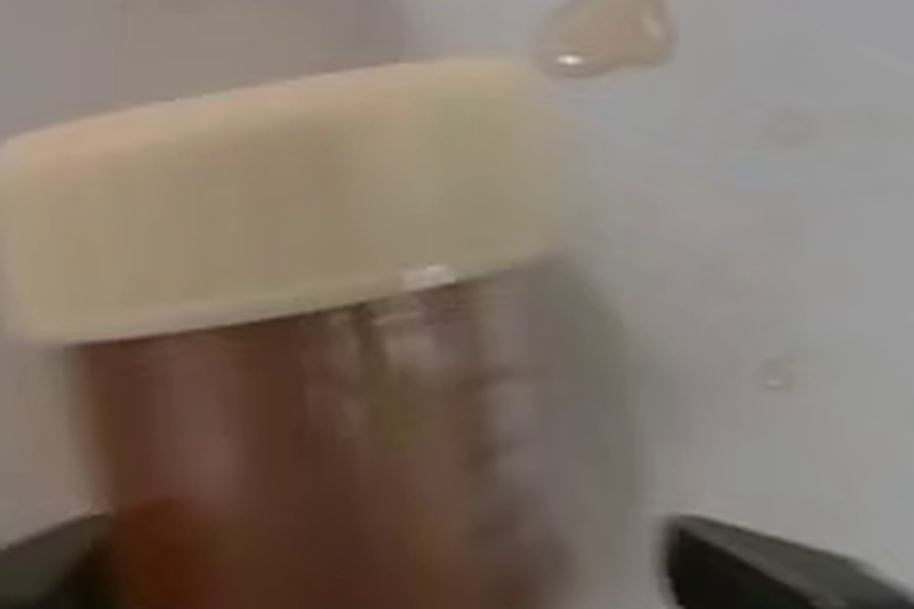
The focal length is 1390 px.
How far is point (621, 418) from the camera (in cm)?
10.6
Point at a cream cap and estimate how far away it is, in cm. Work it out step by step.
Position in the image: (271, 194)
Opposite edges: (251, 90), (289, 318)
Size in the image = √((289 − 251)² + (318 − 90)²) = 231 px
Real size ≈ 1.3 cm
Distance = focal length × real size / size in the image = 1390 × 1.3 / 231 = 7.8 cm
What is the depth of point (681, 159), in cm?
10.5
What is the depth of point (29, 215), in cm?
8.3
